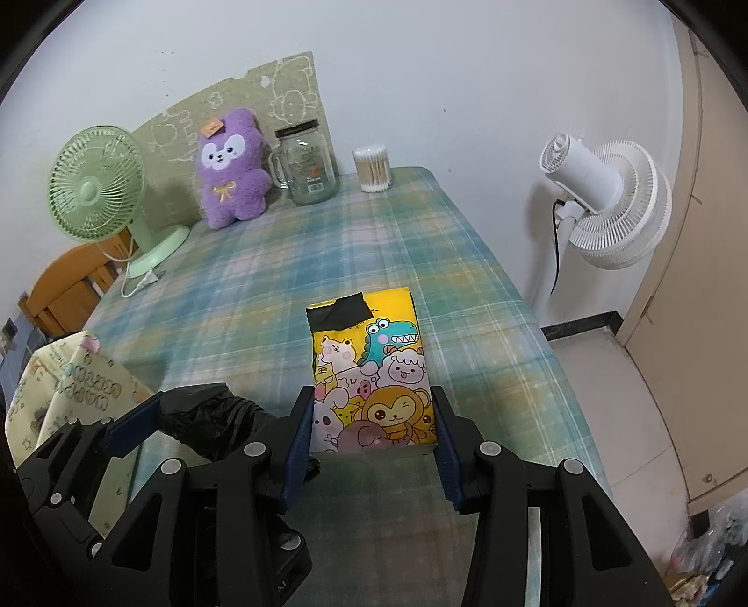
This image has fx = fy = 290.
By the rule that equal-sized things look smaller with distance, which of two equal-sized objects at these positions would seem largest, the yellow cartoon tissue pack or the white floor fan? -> the yellow cartoon tissue pack
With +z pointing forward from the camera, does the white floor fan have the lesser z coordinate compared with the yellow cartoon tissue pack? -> no
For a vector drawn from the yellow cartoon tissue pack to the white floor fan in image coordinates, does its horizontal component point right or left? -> right
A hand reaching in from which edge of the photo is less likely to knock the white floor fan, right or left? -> left
